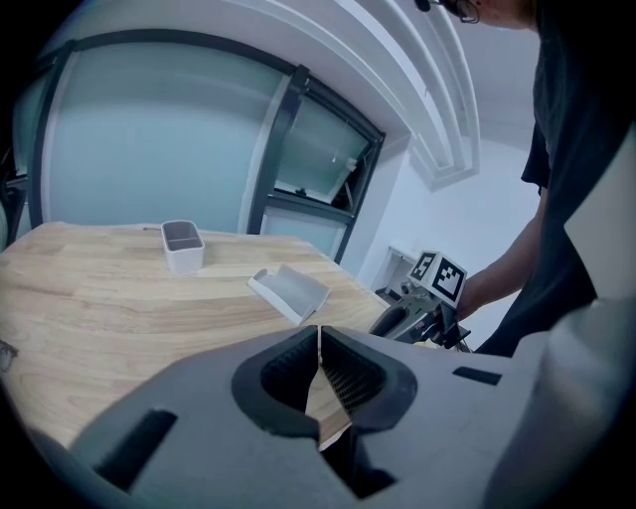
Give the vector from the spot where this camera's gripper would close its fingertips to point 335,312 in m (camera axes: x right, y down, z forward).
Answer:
(0.036, 0.092, 0.238)

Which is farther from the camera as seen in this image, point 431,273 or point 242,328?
point 242,328

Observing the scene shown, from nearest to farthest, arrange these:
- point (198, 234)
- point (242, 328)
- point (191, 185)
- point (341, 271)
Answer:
point (242, 328) < point (198, 234) < point (341, 271) < point (191, 185)

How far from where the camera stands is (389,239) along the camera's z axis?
142.3cm

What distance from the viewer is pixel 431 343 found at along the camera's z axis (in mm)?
305

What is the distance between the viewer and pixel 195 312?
0.21 m

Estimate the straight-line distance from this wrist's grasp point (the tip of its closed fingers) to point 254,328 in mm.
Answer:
192

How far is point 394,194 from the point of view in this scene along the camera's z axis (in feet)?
3.70

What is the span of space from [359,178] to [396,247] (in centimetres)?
82.4

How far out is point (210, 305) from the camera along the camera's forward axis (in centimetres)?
24.2

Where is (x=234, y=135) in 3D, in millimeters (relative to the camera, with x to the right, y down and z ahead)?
(-491, -693, 682)

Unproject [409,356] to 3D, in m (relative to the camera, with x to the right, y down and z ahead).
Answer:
(0.042, 0.047, 0.053)

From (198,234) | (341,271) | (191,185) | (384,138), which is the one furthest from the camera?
(384,138)

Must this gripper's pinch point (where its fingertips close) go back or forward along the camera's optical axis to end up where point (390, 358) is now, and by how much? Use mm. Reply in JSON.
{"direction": "back", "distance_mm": 55}

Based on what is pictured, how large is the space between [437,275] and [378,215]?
114.0 centimetres

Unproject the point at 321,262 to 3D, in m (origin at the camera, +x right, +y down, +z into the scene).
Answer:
(0.017, 0.041, 0.610)

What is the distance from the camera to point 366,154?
124.6 centimetres

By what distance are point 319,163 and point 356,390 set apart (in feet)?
4.77

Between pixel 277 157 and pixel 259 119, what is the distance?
11.25 inches

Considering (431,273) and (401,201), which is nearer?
(431,273)

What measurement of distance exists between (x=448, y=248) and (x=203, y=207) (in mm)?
2404

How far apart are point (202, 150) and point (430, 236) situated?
7.768 ft

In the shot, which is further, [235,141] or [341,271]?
[235,141]

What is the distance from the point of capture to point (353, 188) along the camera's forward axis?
54.38 inches

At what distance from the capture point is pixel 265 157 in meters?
0.77

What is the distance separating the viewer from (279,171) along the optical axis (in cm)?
112.4

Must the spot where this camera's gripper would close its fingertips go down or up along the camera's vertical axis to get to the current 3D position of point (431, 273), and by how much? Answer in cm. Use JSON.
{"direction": "up", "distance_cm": 2.3}
